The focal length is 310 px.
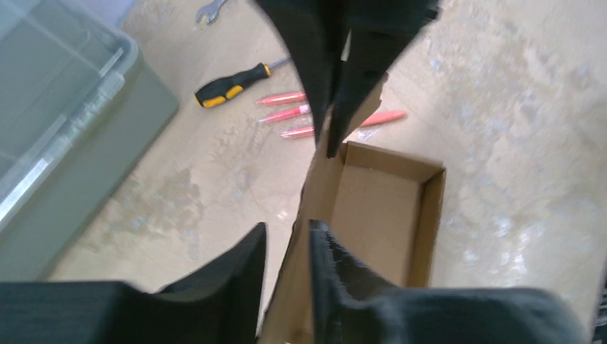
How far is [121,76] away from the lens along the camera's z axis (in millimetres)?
310

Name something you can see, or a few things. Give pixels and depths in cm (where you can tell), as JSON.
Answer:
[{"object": "plain brown thin-cardboard paper box", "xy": [372, 208], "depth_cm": 31.8}, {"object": "metal spanner", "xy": [206, 8]}, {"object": "black-and-yellow-handled screwdriver", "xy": [232, 82], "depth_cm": 38.9}, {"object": "mottled beige table", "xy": [516, 107], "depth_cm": 32.8}, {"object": "translucent green-grey lidded plastic container", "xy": [64, 107], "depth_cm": 29.4}]

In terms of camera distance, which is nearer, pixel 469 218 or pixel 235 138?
pixel 469 218

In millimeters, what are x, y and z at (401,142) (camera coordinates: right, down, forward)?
(104, -35, 342)

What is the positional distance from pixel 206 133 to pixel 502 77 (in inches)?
14.18

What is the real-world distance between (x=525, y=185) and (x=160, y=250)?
402mm

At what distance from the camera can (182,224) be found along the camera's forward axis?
0.37 metres

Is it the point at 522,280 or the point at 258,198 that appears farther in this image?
the point at 258,198

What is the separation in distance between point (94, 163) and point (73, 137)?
5.6 centimetres

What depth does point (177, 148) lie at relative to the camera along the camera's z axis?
0.40m

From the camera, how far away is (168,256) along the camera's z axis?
35.6cm

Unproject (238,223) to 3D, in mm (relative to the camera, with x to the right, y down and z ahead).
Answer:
(-80, 56, 352)

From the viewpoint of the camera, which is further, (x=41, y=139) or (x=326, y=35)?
(x=41, y=139)

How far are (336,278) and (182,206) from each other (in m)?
0.33

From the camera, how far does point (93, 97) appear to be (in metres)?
0.30

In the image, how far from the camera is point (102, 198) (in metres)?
0.39

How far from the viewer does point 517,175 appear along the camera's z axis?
12.07 inches

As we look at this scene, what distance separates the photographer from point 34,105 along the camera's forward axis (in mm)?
275
